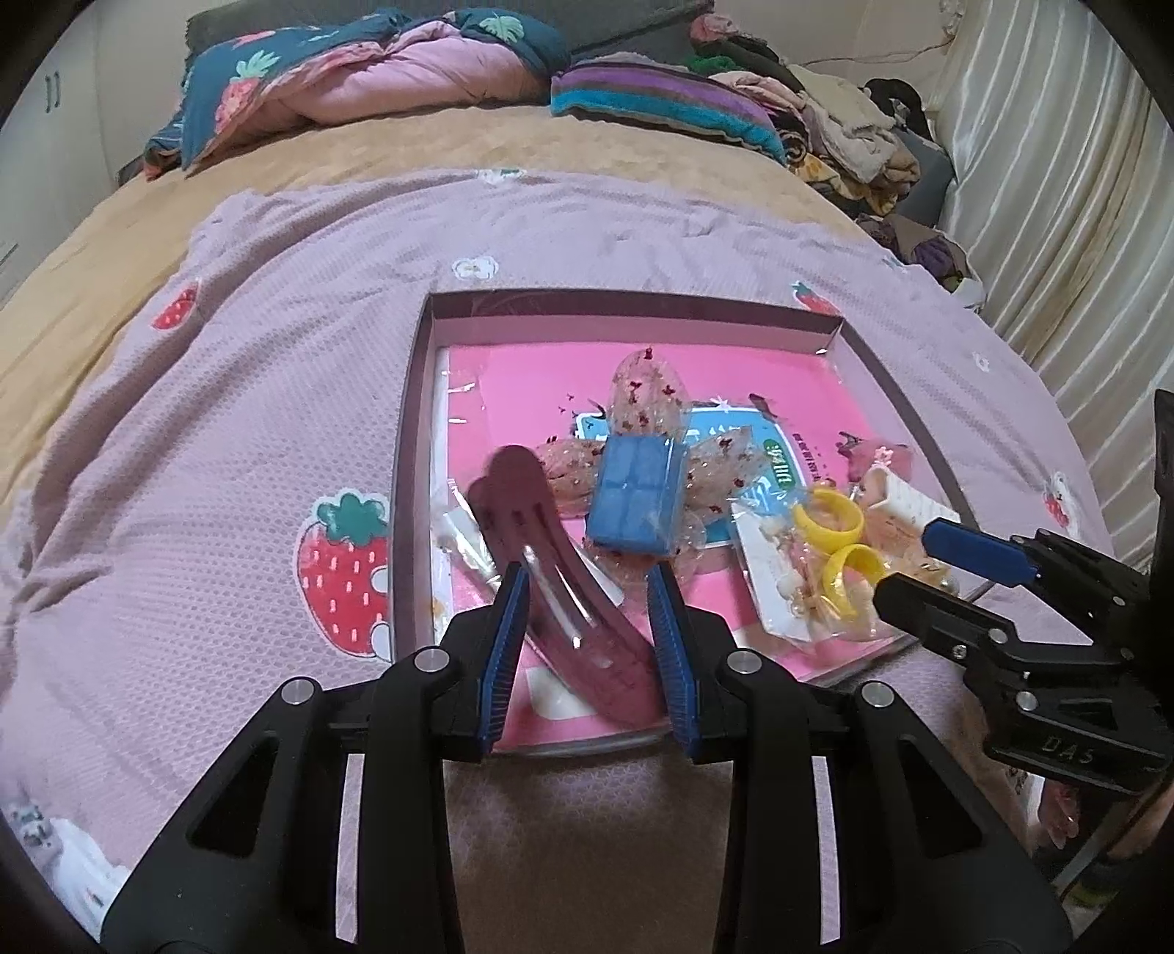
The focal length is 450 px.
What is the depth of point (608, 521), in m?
0.165
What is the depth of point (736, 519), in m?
0.185
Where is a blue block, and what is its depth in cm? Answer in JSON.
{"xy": [637, 498], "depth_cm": 16.3}
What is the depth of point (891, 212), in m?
1.273
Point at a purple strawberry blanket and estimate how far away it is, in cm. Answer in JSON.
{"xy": [205, 475], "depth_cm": 17.0}
